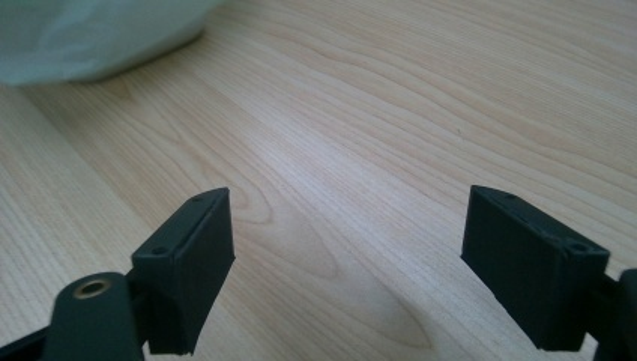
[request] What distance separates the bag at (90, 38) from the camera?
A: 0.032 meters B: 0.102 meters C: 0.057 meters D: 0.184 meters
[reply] D: 0.184 meters
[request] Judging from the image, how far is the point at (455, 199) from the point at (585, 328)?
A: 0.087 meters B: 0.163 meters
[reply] A: 0.087 meters
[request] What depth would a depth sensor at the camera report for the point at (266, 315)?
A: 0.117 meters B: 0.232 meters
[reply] A: 0.117 meters
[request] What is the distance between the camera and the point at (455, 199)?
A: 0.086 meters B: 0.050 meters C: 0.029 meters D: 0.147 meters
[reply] D: 0.147 meters
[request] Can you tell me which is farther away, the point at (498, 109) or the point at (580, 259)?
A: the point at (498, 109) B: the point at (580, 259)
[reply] A: the point at (498, 109)
